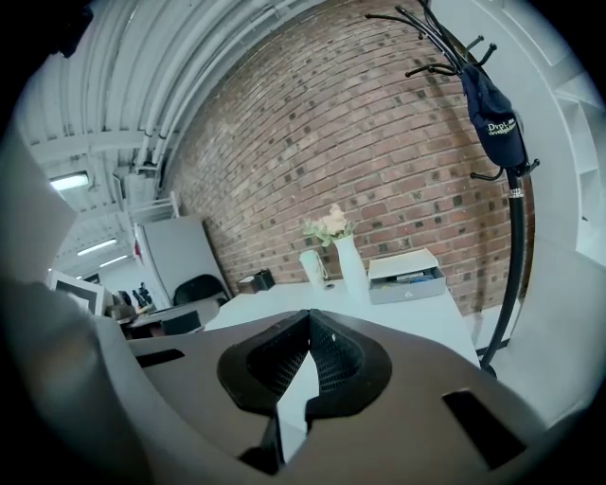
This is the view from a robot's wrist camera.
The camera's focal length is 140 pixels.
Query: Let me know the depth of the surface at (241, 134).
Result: In camera coordinates, the surface at (241, 134) has a depth of 73.4 cm.
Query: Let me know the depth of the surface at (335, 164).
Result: In camera coordinates, the surface at (335, 164) has a depth of 57.6 cm.
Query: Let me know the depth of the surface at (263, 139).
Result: In camera coordinates, the surface at (263, 139) has a depth of 68.4 cm.
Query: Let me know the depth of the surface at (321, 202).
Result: In camera coordinates, the surface at (321, 202) has a depth of 65.7 cm.
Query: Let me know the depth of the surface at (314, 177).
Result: In camera coordinates, the surface at (314, 177) has a depth of 63.5 cm.
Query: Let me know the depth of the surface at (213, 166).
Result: In camera coordinates, the surface at (213, 166) has a depth of 92.0 cm.
